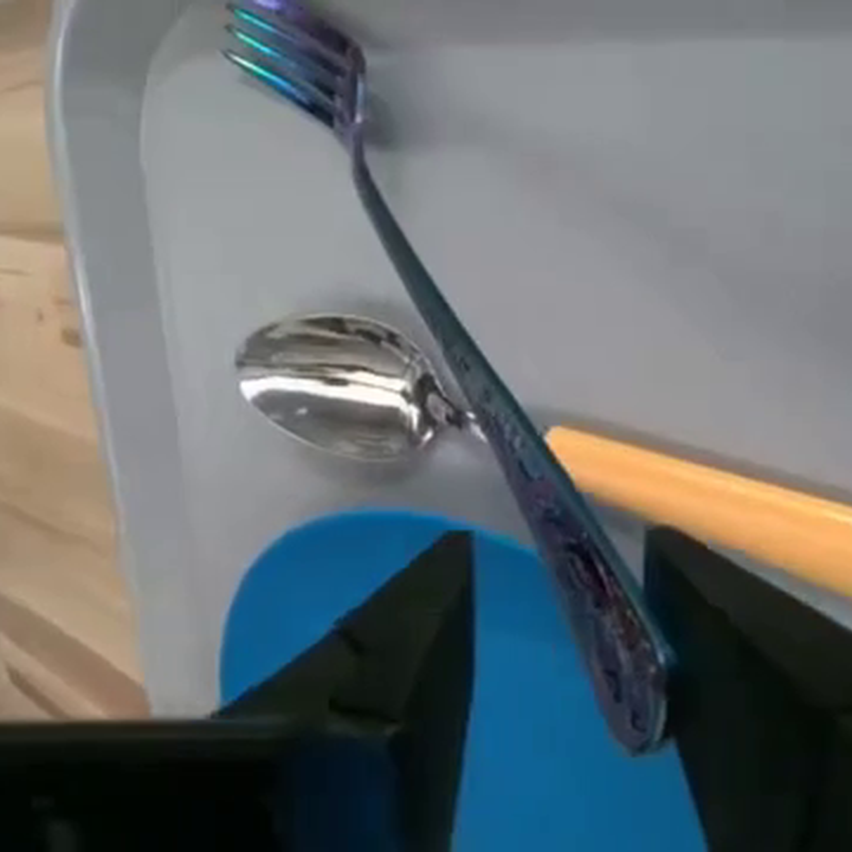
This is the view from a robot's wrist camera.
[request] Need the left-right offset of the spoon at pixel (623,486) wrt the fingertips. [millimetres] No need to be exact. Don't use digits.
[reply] Right: eighteen millimetres
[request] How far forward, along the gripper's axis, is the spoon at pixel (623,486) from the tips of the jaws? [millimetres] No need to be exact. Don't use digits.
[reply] Sixty-one millimetres
